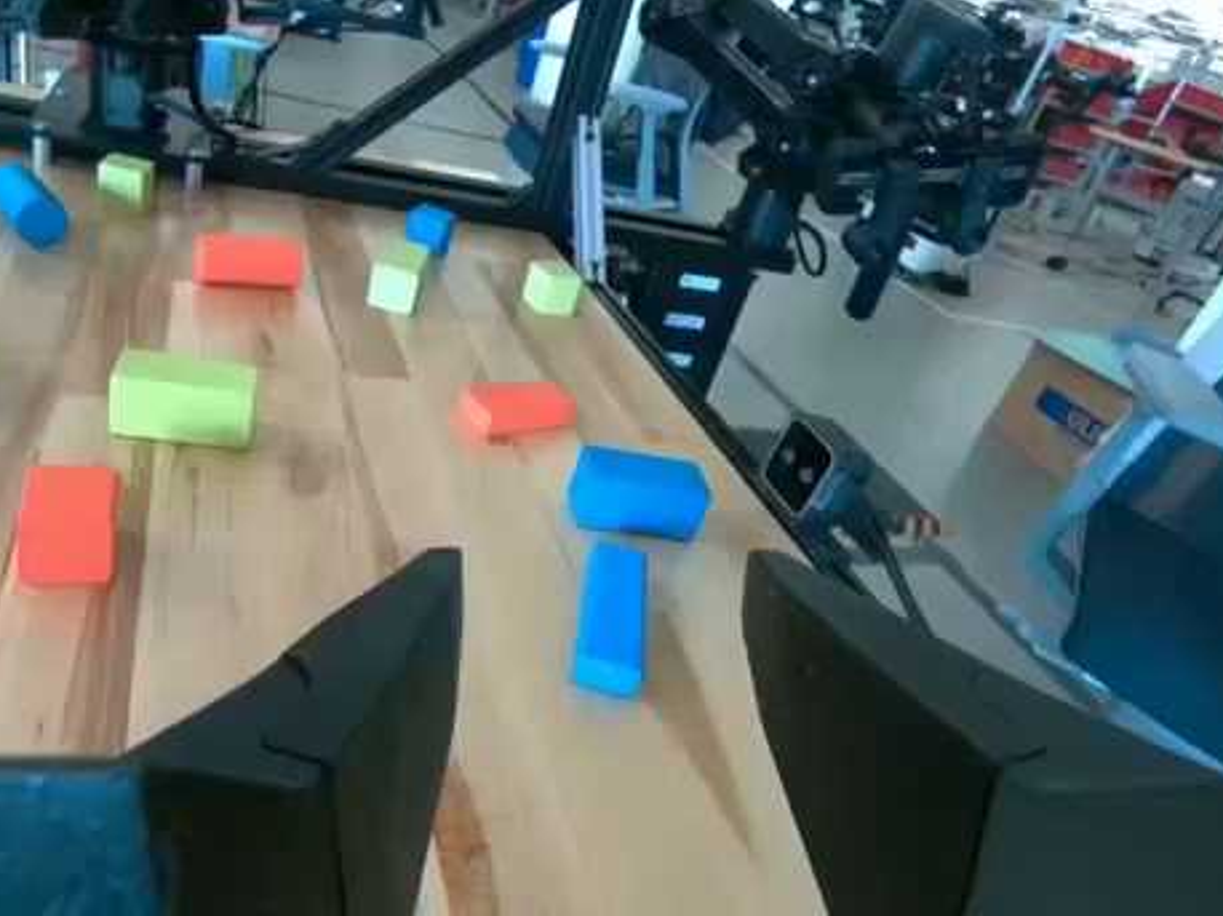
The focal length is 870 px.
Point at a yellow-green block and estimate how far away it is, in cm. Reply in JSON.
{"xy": [180, 396], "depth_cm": 38.4}
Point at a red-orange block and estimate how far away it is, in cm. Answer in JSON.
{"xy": [68, 514], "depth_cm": 30.0}
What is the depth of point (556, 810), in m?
0.282
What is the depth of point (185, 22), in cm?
64.2
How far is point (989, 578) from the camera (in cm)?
230.2
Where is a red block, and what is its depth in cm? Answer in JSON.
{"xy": [508, 407], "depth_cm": 47.9}
